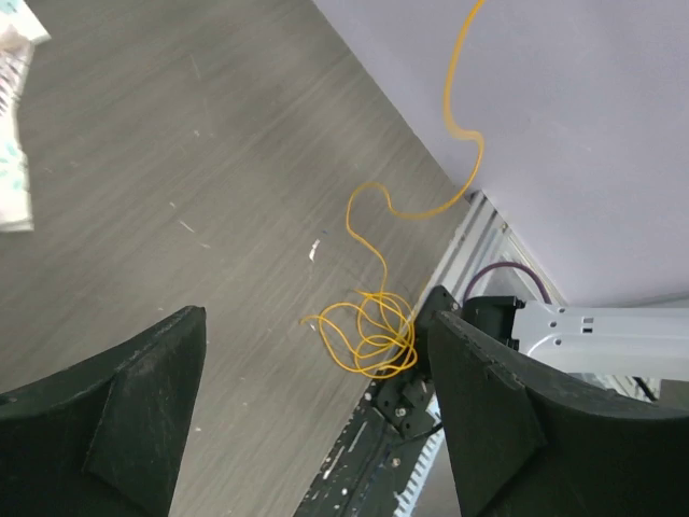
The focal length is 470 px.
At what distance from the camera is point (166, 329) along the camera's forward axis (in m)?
0.115

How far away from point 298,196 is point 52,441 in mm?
490

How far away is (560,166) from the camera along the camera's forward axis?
0.674m

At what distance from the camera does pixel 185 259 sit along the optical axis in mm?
440

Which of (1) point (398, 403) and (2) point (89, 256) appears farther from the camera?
(1) point (398, 403)

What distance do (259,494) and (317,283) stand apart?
22.1cm

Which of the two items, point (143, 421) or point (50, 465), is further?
point (143, 421)

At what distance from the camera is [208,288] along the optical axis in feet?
1.466

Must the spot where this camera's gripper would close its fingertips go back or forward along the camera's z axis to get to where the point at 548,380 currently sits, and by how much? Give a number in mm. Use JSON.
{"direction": "back", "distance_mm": 62}

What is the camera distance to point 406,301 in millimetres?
606

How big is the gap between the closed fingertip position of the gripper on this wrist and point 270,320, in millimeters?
341

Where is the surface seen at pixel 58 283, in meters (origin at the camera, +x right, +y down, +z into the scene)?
(-0.235, 0.021, 0.369)

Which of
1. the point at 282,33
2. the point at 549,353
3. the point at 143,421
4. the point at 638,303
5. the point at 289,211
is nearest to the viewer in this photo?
the point at 143,421

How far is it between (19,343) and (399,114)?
0.559m

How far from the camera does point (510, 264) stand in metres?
0.741

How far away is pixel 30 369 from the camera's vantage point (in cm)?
34.3

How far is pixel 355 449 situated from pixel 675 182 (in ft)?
1.727

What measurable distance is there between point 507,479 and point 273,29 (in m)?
0.612

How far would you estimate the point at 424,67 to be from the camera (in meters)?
0.668

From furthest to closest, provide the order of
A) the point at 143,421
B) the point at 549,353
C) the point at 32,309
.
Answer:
the point at 549,353
the point at 32,309
the point at 143,421

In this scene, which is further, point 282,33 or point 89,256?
point 282,33

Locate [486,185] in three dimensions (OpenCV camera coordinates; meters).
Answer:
(0.225, -0.116, 0.754)

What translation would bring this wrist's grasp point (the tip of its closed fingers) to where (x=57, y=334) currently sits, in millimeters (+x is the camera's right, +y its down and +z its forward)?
(-220, 42, 210)

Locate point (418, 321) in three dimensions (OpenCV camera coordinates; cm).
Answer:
(9.3, 8.1, 60.0)

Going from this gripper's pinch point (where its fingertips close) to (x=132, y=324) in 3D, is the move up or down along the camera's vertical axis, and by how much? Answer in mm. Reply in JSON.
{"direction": "down", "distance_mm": 39}

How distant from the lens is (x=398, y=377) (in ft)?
1.812

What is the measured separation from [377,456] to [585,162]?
18.88 inches
